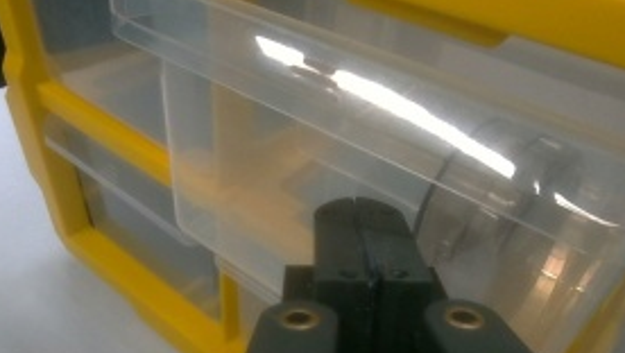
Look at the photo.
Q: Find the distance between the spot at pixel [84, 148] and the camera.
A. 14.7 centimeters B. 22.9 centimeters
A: B.
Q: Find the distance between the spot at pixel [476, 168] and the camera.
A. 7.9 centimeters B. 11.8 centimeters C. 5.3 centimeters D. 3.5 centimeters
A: A.
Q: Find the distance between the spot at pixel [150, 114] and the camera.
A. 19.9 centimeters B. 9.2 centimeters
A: A.
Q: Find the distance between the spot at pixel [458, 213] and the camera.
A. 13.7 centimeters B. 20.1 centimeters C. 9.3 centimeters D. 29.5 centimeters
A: C.
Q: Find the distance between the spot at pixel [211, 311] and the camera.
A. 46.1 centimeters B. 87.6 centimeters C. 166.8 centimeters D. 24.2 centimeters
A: D.
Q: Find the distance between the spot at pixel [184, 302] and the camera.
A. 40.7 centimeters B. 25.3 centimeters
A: B.
